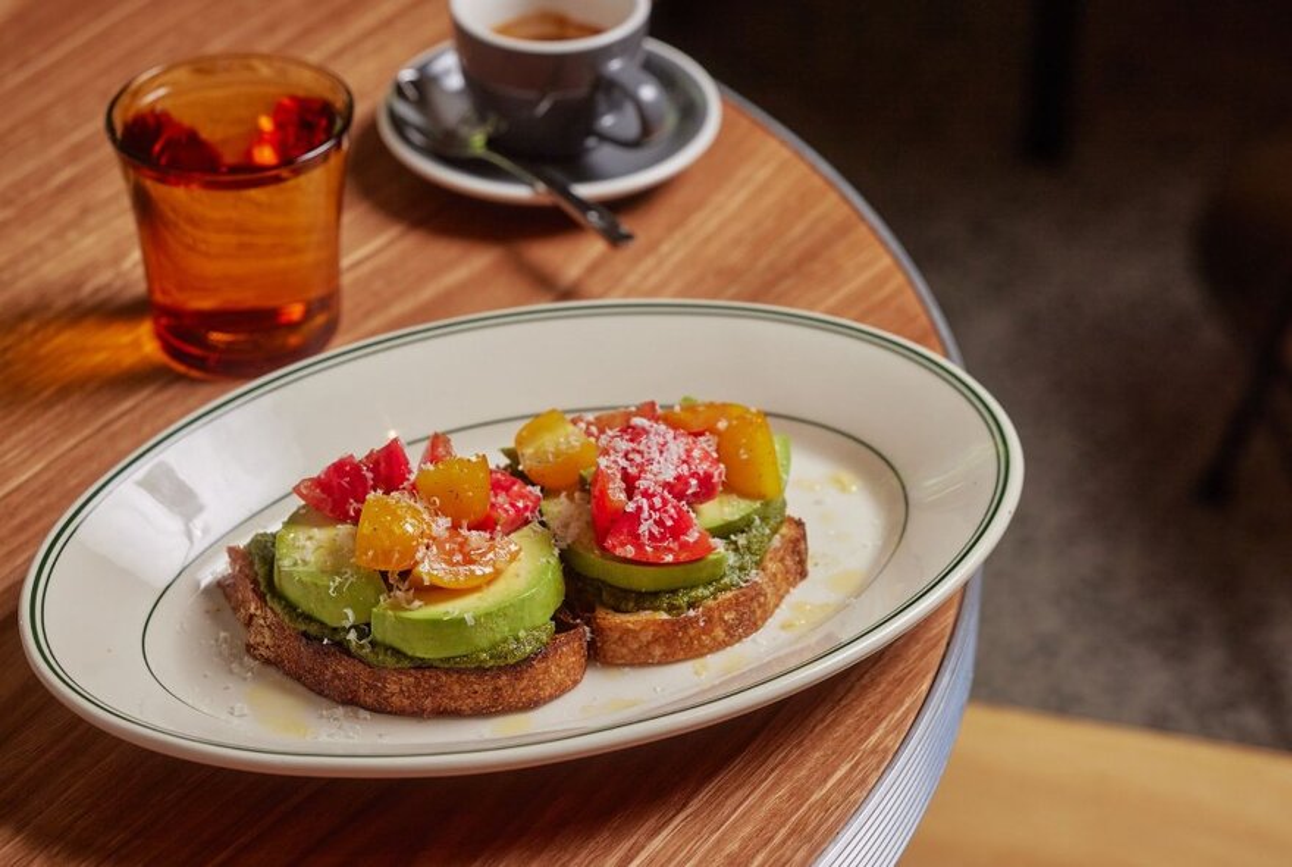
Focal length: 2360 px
Is the avocado toast slice at [411, 590] at less than 1 meter from the camera?
Options: No | Yes
Yes
Estimate the real-world distance between the metal spoon at [467, 138] and the avocado toast slice at [411, 590].
Options: 0.141 meters | 0.282 meters
0.282 meters
In three-dimensional space, how far apart are the white saucer at [601, 157] and the amber drinking glass at [237, 204]?
Options: 0.179 meters | 0.264 meters | 0.121 meters | 0.390 meters
0.179 meters
Tell me if the point at [549, 171] is farther away than the amber drinking glass.
Options: No | Yes
Yes
What's the depth of the white saucer in this frame?
Options: 0.896 meters | 0.422 meters | 4.046 meters | 1.904 meters
0.896 meters
If I'm looking through this camera, how far away is the metal spoon?
Options: 0.883 meters | 0.456 meters
0.883 meters
Estimate the distance between the camera and the point at [85, 398].
Options: 1.120 meters | 0.540 meters | 0.778 meters | 0.375 meters
0.778 meters
